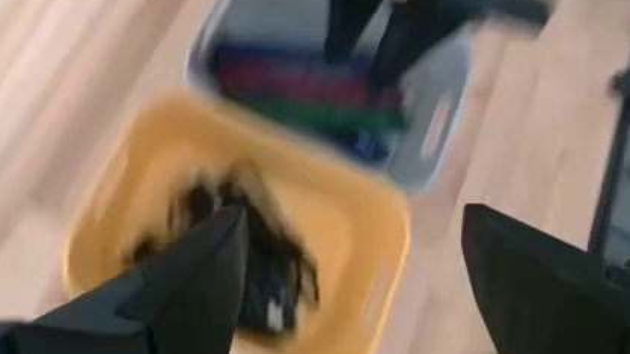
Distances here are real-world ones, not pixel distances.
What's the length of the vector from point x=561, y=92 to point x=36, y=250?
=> 0.505m
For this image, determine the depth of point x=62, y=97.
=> 0.369m
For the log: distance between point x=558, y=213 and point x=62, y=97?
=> 0.461m
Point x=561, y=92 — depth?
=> 0.508m
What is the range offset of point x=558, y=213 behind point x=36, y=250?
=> 0.134m
